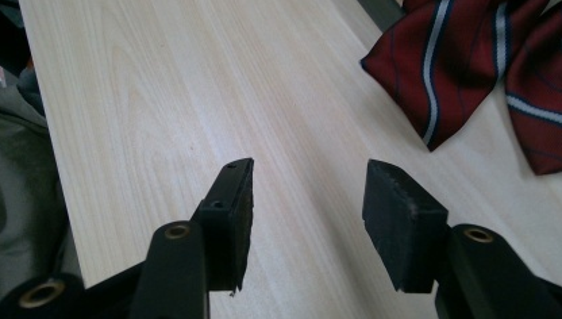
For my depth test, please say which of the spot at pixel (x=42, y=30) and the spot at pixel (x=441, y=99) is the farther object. The spot at pixel (x=42, y=30)
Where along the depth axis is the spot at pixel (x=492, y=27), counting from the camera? Approx. 0.139 meters
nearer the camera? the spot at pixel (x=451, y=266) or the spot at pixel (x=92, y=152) The spot at pixel (x=451, y=266)
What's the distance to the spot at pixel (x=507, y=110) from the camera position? Approx. 0.152 meters
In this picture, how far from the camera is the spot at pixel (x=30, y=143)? Approx. 0.267 meters
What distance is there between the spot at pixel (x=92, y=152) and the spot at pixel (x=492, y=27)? Approx. 0.244 meters
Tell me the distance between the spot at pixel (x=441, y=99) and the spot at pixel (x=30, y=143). Approx. 0.333 meters
